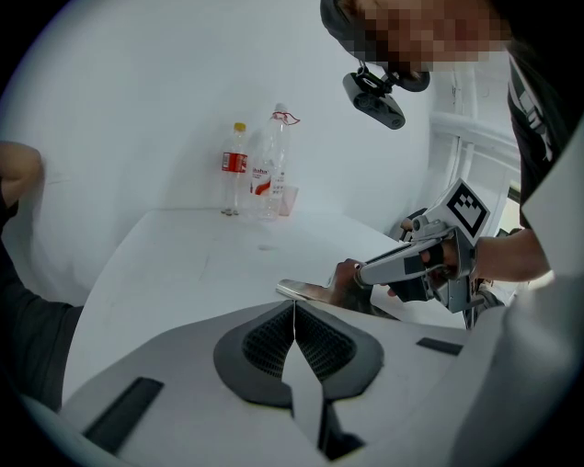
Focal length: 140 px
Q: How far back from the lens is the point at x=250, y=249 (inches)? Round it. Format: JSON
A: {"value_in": 10}
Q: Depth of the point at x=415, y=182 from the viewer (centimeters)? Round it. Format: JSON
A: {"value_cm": 113}
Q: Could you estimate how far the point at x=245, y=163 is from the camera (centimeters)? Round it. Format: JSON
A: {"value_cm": 32}
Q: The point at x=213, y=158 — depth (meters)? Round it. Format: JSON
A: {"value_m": 0.33}
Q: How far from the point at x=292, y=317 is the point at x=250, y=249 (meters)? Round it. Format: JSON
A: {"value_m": 0.19}
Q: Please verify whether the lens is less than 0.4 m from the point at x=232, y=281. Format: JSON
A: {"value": true}
